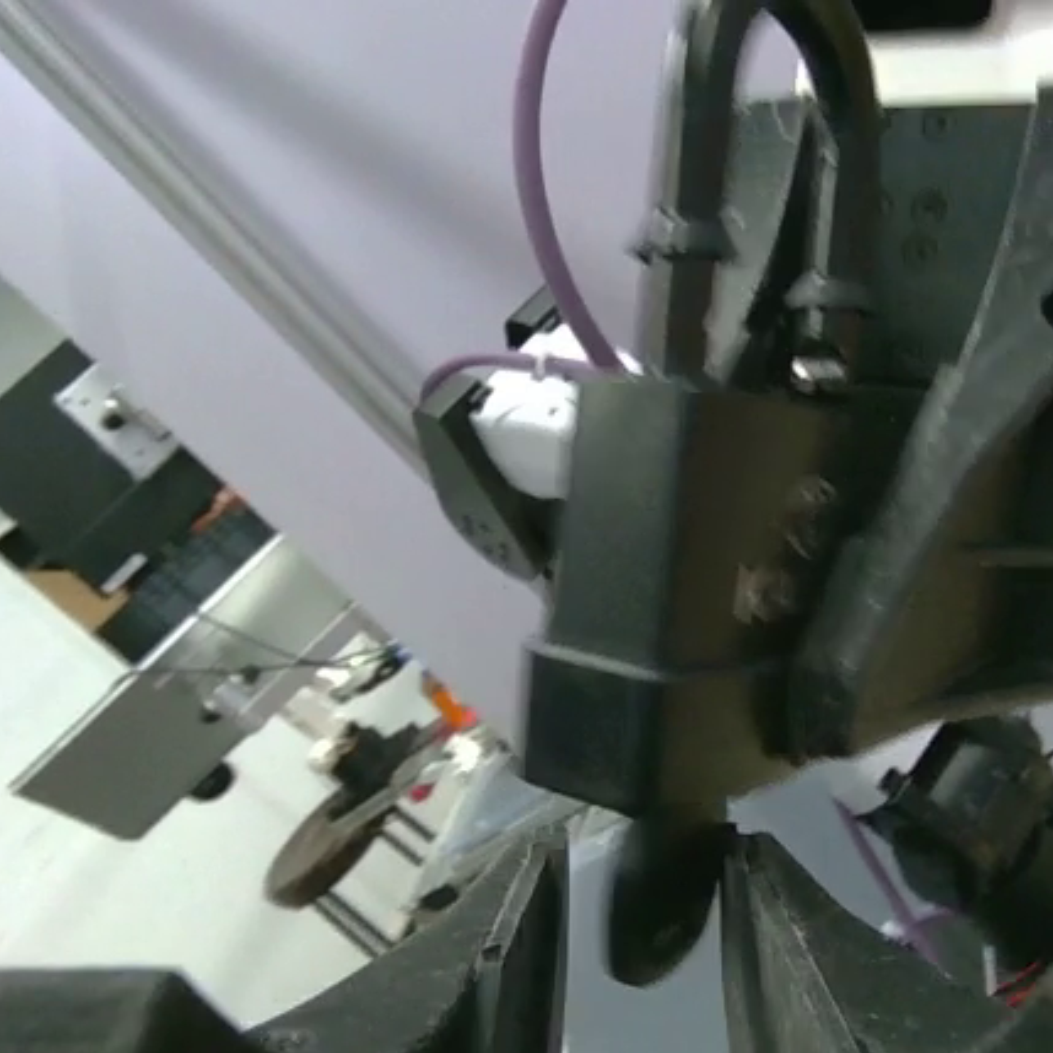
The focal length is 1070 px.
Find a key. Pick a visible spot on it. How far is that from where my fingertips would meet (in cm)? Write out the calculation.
Where the fingertips would meet: at (648, 792), depth ≈ 14.8 cm
Key: at (663, 911), depth ≈ 13.3 cm
Forward = object depth − fingertip depth = 13.3 − 14.8 = -1.5 cm
Right of the fingertips ≈ 0.2 cm
Down from the fingertips ≈ 1.2 cm
Total distance = √(forward² + right² + down²) = √((-1.5)² + 0.2² + 1.2²) = 1.9 cm
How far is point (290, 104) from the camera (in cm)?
69.0
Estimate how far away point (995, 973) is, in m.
0.079
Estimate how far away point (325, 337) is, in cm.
75.3
